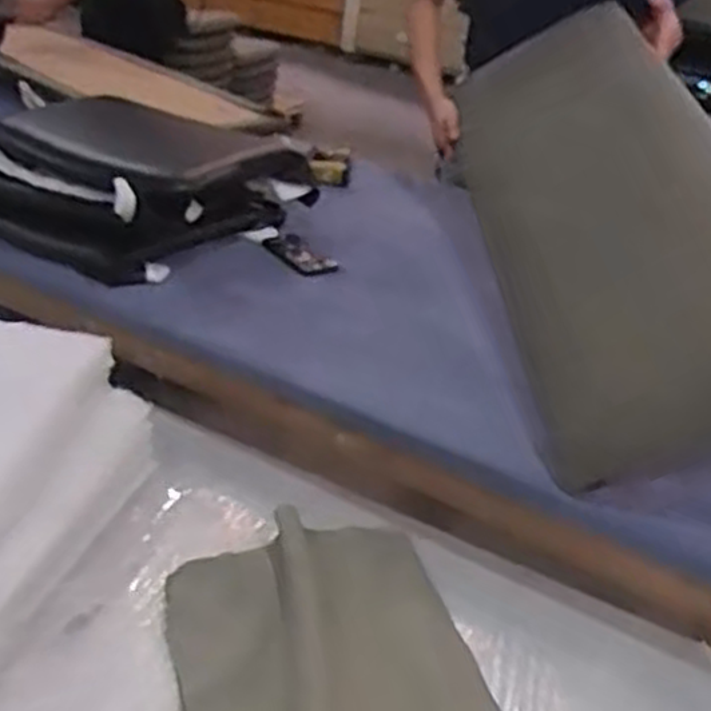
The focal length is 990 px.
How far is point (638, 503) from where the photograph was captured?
1.286m

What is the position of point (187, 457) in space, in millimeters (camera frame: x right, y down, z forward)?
(-251, 153, 1466)

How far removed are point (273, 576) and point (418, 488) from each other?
28.3 centimetres

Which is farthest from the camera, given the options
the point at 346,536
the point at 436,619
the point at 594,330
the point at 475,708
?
the point at 594,330

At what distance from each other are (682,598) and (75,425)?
2.750 ft

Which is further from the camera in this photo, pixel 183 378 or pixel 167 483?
pixel 183 378

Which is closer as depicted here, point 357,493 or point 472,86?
point 357,493

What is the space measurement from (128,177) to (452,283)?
0.579 metres

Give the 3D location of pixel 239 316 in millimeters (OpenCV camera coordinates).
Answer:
(-188, -63, 1606)

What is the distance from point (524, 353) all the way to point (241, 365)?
451 mm

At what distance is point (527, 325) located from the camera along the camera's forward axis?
1589 mm

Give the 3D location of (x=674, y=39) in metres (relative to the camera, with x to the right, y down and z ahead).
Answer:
(0.622, -0.616, 2.017)

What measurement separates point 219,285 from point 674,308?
712 millimetres

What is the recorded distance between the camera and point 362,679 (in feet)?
3.632

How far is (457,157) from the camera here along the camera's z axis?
7.202ft

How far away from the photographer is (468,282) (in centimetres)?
168.5

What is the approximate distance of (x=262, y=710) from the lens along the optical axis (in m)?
1.070

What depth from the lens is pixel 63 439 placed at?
4.454 ft

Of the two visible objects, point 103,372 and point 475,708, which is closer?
point 475,708

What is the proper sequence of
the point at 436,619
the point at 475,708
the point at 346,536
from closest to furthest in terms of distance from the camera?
the point at 475,708
the point at 436,619
the point at 346,536

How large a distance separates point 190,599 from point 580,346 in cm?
68.8

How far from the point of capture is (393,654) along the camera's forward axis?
1.144 m

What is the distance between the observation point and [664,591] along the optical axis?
1.270 m
